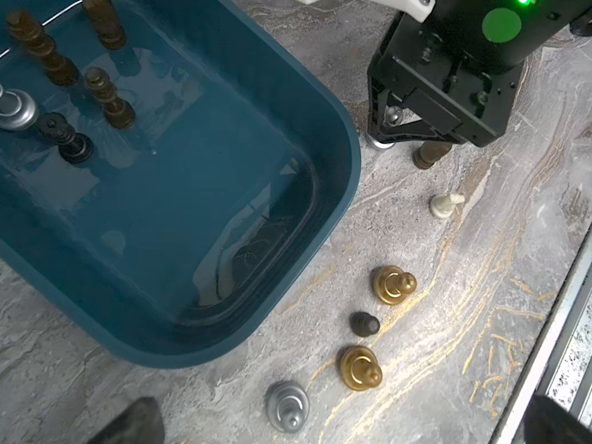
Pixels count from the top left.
Would the golden metallic pawn at (395, 283) be cut away before the middle if you cropped the photo bit by bit from its right side?
Answer:
yes
To line the grey pawn at (285, 401) up vertically with the golden metallic pawn at (395, 283) in the picture, must the grey pawn at (285, 401) slide to the left?
Answer:
no
